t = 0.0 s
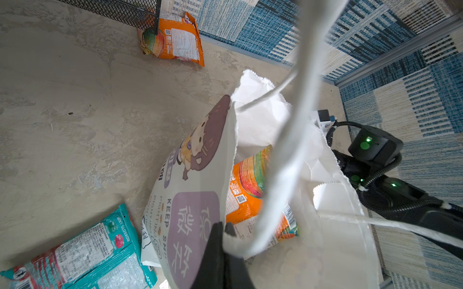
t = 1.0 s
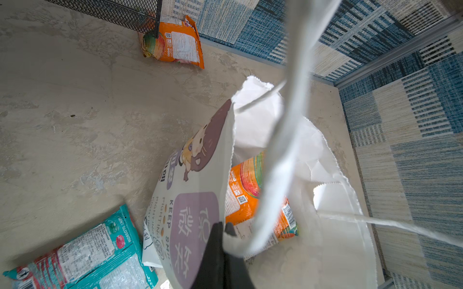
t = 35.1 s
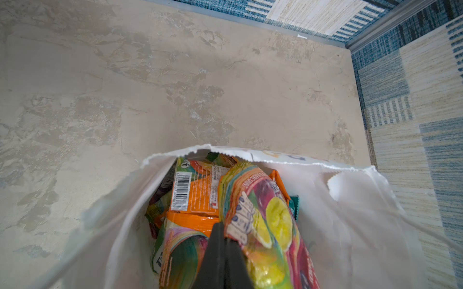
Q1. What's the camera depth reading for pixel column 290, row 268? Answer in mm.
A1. 90 mm

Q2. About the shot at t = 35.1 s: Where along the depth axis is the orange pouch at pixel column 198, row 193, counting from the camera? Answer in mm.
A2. 151 mm

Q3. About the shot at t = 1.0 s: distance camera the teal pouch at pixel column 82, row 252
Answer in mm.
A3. 236 mm

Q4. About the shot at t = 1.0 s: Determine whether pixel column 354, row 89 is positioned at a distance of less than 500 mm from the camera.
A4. No

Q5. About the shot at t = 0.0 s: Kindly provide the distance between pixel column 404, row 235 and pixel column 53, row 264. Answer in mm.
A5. 933 mm

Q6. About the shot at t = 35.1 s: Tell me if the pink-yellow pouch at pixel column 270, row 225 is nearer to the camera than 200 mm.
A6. Yes

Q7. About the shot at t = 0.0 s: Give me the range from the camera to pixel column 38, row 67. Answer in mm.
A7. 282 mm

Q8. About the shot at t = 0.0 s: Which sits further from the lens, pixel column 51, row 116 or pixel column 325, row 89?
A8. Pixel column 325, row 89

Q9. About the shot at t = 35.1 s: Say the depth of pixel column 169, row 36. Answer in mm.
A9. 358 mm

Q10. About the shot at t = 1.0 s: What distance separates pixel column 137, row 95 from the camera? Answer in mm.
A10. 348 mm

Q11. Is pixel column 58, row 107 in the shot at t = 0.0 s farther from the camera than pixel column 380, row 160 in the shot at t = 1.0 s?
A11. No

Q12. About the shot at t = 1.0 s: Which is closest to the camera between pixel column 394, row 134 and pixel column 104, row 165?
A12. Pixel column 104, row 165

